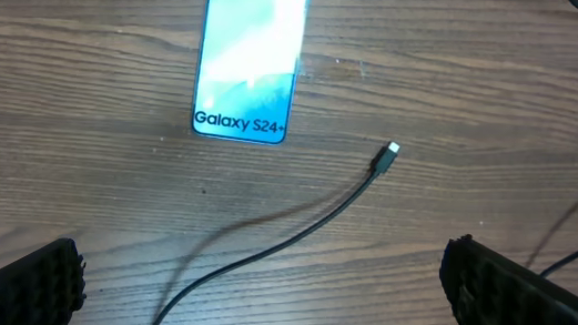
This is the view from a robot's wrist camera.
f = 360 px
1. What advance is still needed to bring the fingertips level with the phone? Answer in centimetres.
20.7 cm more.
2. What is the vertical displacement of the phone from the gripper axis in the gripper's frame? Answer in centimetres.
1.6 cm up.
